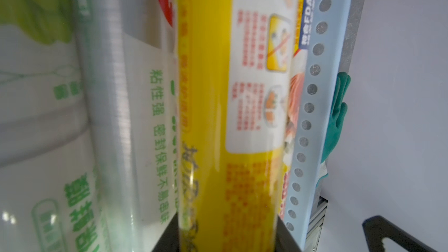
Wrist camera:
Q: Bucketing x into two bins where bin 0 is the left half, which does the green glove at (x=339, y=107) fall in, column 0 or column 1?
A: column 1
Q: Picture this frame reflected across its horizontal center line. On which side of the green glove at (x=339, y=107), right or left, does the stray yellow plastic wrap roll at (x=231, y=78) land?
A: left
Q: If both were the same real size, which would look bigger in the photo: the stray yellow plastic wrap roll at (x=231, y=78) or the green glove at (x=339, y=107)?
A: the stray yellow plastic wrap roll
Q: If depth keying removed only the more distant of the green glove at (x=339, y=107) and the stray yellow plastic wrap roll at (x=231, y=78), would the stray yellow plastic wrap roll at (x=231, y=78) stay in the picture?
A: yes
